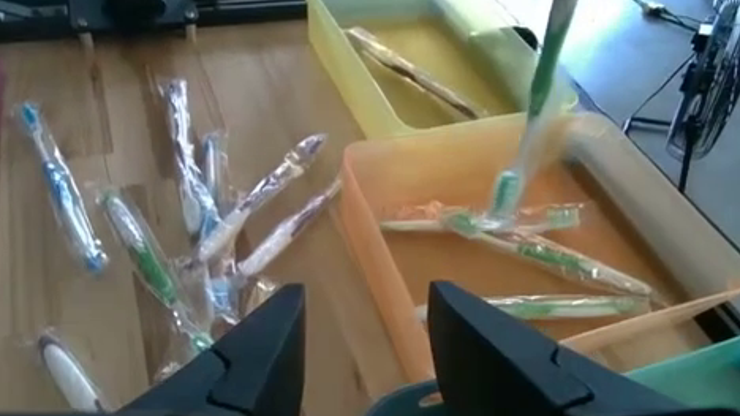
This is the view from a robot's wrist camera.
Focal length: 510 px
### depth check: the spot at pixel (331,266) vs the spot at pixel (699,43), which is farther
the spot at pixel (699,43)

### From this vantage point, how far off is the spot at pixel (185,328)?
322mm

### Now find how far the spot at pixel (592,219) is from the spot at pixel (557,310).
121mm

### Let me know the depth of the spot at pixel (592,219).
471mm

### What distance is the spot at pixel (557,310) from the camera at?
388mm

